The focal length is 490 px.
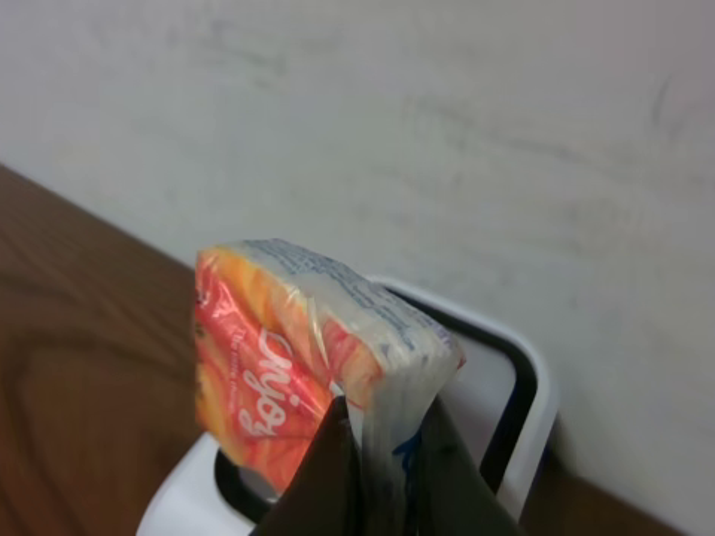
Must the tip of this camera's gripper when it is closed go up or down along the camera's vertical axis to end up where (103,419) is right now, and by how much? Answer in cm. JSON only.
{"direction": "down", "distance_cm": 3.4}

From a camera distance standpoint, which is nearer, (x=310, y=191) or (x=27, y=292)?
(x=310, y=191)

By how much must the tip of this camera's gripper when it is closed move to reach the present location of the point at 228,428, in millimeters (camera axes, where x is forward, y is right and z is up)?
(23, -35, -4)

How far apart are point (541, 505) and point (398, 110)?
17.9 cm

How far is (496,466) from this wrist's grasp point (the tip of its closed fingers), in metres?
0.048

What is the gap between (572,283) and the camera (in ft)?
0.606

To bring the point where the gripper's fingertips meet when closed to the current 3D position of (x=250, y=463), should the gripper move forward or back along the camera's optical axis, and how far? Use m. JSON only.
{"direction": "forward", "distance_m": 0.021}

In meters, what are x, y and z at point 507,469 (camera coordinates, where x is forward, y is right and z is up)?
(0.125, 0.040, -0.053)

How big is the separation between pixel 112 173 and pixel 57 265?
71 millimetres

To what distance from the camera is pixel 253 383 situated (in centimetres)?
10.8

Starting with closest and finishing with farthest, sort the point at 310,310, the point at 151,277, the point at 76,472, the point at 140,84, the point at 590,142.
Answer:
the point at 310,310 < the point at 590,142 < the point at 76,472 < the point at 140,84 < the point at 151,277

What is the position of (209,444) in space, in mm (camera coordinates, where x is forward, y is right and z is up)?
(136, -41, -49)

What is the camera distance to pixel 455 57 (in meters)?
0.177

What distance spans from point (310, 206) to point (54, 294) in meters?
0.172

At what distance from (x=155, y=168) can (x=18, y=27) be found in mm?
146

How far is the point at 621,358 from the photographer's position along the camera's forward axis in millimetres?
185

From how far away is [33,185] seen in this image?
410 millimetres

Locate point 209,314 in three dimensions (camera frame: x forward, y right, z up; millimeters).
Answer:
(113, -34, -11)

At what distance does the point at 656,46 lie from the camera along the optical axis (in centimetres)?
14.1

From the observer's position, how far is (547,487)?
0.693 feet

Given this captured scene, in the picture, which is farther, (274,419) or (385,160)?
(385,160)

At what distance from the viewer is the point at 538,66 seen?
16.2cm

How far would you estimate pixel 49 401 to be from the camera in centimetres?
22.9

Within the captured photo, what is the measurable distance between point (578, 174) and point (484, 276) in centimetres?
5.8

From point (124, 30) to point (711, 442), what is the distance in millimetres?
348

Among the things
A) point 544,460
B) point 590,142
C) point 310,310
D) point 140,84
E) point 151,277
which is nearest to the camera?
point 310,310

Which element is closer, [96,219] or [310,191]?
[310,191]
